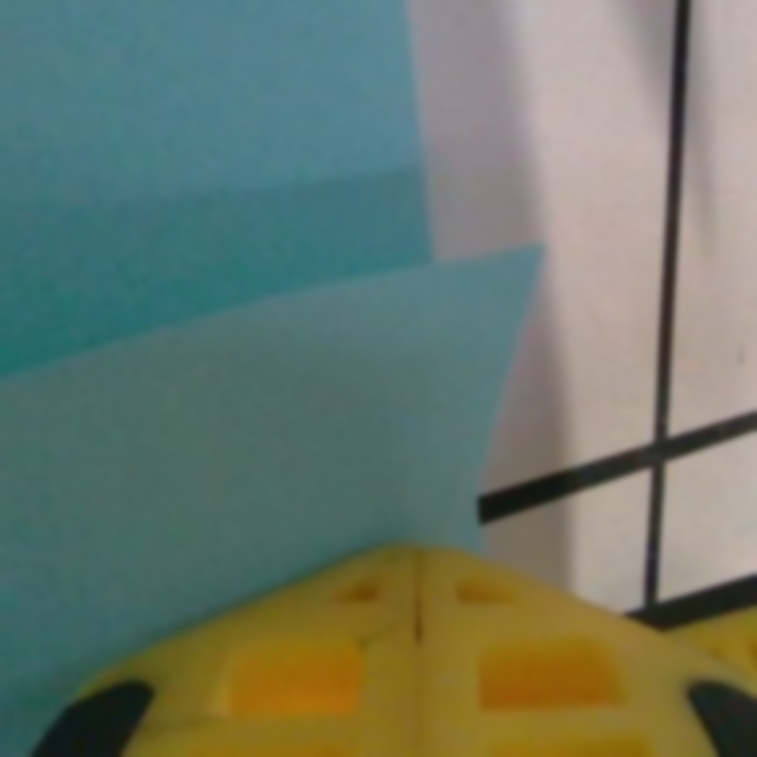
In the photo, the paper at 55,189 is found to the left of the gripper.
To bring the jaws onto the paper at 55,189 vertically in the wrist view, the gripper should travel 4.7 cm up.
